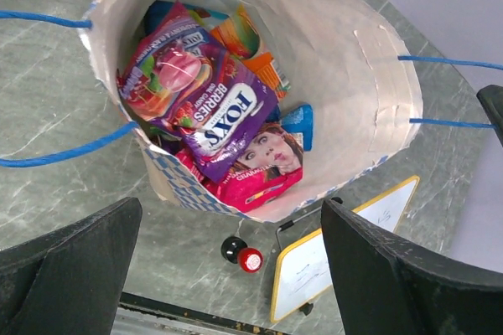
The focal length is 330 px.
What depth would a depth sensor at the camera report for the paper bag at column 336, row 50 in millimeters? Around 386 millimetres.
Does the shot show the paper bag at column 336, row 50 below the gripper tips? No.
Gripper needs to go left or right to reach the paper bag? Right.
